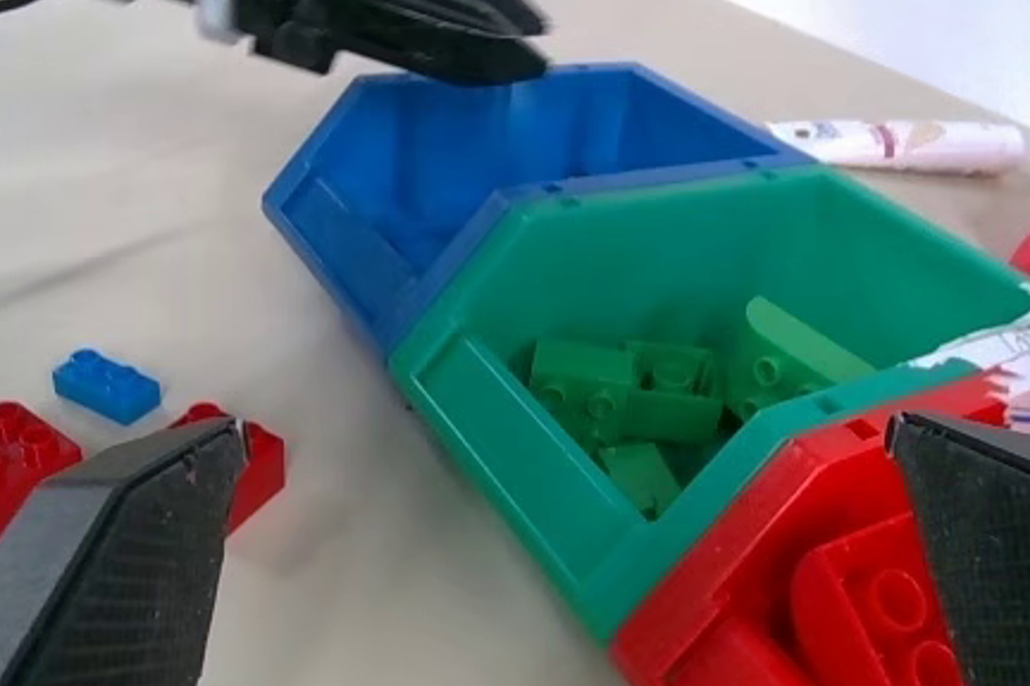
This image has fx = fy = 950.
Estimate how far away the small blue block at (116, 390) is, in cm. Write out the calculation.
Physical size ≈ 3.4 cm
Edge pixels: (59, 365), (152, 407)
Apparent size = √((152 − 59)² + (407 − 365)²) = 102 px
Depth = focal length × physical size / apparent size = 950 × 3.4 / 102 = 31.7 cm
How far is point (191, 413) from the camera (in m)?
0.269
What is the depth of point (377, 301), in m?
0.303
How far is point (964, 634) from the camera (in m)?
0.089
